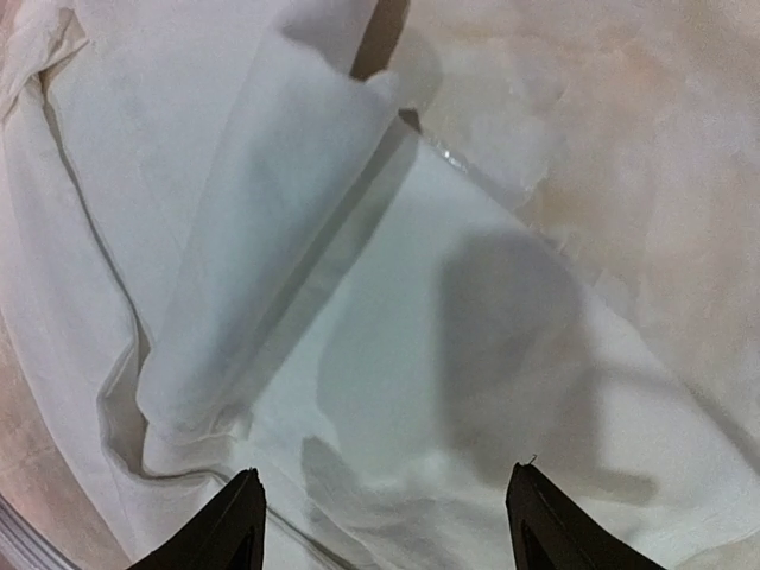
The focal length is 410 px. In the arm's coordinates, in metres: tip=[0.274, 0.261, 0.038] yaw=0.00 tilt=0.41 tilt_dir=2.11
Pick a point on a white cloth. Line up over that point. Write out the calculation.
White cloth: at (436, 353)
Going straight down, the gripper lands at: (406, 442)
Error right in the picture ~ 0.010 m
Error up in the picture ~ 0.030 m
Picture right, in the arm's axes = (cos(yaw), sin(yaw)) = (cos(0.00), sin(0.00)) = (1.000, 0.000)
Picture up, in the arm's axes = (-sin(yaw), cos(yaw)) = (0.000, 1.000)
Move = error right * picture right + error up * picture up = 0.010 * (1.000, 0.000) + 0.030 * (0.000, 1.000) = (0.010, 0.030) m
New position = tip + move = (0.274, 0.261) + (0.010, 0.030) = (0.284, 0.291) m
Distance to move = sqrt(0.010**2 + 0.030**2) = 0.032 m
Lined up already (within 0.02 m)? 0.032 >= 0.02, so no
